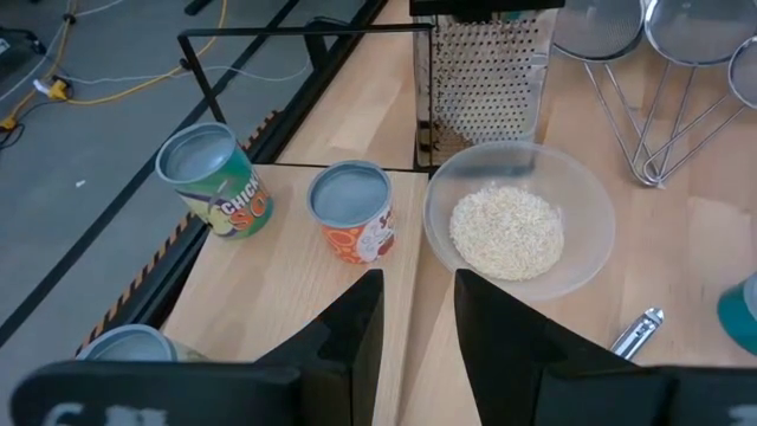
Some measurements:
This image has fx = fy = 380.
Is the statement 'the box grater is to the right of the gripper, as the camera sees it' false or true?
true

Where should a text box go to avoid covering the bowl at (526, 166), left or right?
left

